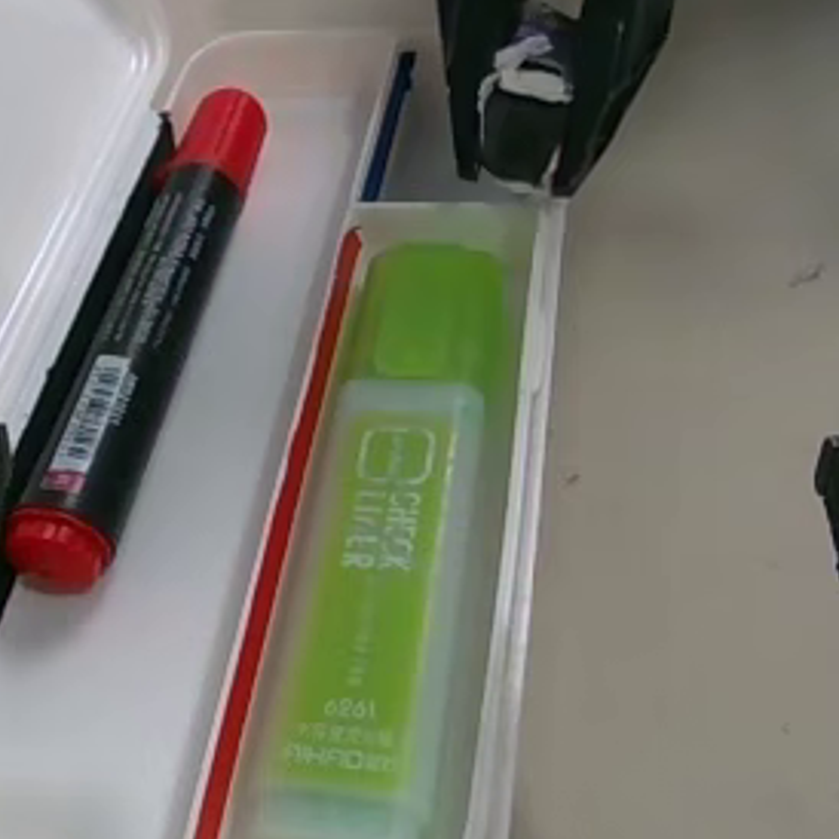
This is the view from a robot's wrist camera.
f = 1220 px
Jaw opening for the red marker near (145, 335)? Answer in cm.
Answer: 1.6 cm
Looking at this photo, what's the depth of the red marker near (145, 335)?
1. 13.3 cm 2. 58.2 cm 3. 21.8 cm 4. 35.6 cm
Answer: 3
